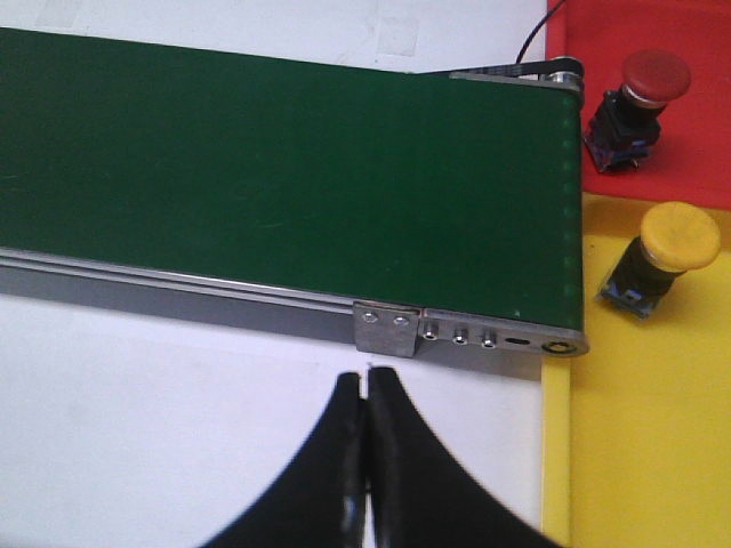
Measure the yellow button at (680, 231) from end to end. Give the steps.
True size ≈ 3.7 cm
Opposite edges: (680, 202), (680, 271)
Size in the image = 271 − 202 = 69 px
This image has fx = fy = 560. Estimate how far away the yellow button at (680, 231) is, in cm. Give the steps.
Depth = focal length × true size / size in the image = 560 × 3.7 / 69 = 30.0 cm
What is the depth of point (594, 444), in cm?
30.8
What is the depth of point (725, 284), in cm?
35.1
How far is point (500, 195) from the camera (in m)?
0.30
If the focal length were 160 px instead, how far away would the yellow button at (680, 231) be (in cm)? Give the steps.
Depth = focal length × true size / size in the image = 160 × 3.7 / 69 = 8.6 cm
